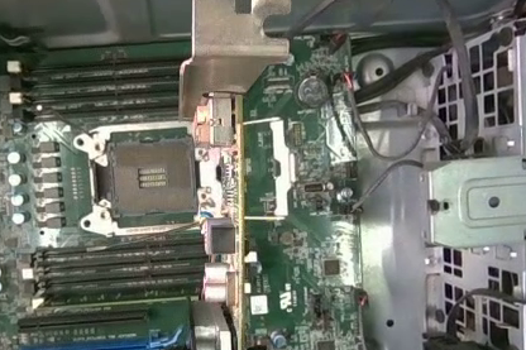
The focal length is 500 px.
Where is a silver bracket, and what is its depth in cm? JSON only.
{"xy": [487, 201], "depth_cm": 27.4}
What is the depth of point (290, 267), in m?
0.354
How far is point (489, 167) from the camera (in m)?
0.273
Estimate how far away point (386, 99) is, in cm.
36.7
